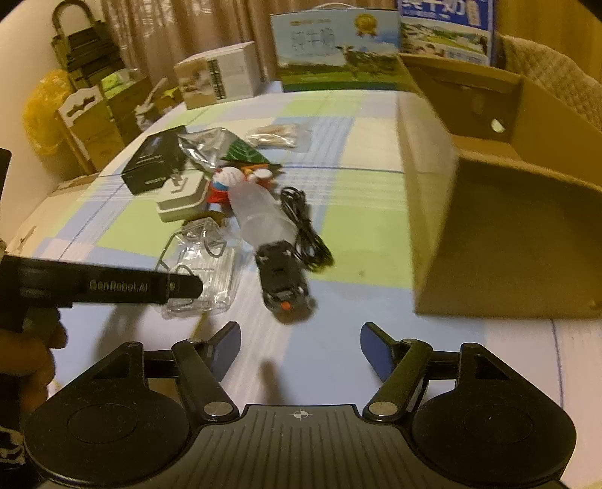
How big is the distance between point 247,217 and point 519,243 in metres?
0.211

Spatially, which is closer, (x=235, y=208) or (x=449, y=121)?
(x=235, y=208)

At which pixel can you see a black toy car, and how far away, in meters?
[284,280], 0.203 meters

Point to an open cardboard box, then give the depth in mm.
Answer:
(504,226), 116 mm

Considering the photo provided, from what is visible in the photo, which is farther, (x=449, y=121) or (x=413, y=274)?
(x=449, y=121)

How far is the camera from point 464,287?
15.7cm

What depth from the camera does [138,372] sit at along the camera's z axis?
6.5cm

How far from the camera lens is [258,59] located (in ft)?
1.902

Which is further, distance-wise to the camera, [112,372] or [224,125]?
[224,125]

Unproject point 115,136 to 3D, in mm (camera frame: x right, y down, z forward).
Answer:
(-797, -533, 941)

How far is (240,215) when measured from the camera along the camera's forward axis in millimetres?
249

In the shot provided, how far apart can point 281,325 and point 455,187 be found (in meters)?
0.148

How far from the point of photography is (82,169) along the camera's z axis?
3.570ft

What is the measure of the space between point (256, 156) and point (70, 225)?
33.5 centimetres

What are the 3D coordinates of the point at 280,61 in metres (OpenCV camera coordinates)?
(-0.043, -0.435, 0.506)

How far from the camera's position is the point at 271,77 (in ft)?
4.257

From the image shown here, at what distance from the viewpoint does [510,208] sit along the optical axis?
0.353 ft

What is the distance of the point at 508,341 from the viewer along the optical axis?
0.161m

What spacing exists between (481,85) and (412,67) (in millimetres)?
109
